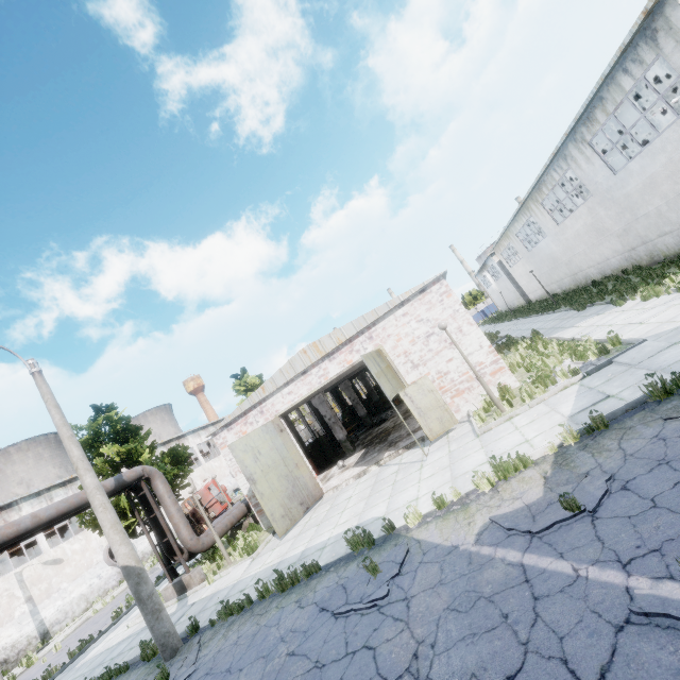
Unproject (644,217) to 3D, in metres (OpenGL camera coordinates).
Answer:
(14.69, 5.92, -16.41)

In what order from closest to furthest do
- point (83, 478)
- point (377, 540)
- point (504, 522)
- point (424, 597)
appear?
point (424, 597)
point (504, 522)
point (377, 540)
point (83, 478)

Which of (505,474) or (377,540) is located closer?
(505,474)

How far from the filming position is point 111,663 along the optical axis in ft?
36.3

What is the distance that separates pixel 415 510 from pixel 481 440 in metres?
3.32

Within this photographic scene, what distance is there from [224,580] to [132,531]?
590 cm

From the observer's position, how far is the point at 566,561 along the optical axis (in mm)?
4188

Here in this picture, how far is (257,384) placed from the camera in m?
29.0

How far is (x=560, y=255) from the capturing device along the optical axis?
26594 mm

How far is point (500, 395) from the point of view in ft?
38.8

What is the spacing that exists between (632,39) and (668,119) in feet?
90.4

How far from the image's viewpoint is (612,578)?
3645 mm

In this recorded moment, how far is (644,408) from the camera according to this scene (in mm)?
6250

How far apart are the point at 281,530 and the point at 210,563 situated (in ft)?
20.0

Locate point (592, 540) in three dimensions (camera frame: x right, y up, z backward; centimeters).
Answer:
(316, -251, -425)

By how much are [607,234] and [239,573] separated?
25.0 metres

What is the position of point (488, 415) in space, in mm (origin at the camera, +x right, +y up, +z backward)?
(4949, -2536, -11352)

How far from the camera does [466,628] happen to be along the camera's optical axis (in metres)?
4.16

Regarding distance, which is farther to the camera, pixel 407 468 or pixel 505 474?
pixel 407 468

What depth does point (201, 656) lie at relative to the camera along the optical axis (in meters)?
7.73

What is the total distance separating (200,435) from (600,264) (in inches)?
1804

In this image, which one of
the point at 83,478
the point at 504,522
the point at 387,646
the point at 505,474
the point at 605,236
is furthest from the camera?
the point at 605,236

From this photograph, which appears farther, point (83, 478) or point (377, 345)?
point (377, 345)
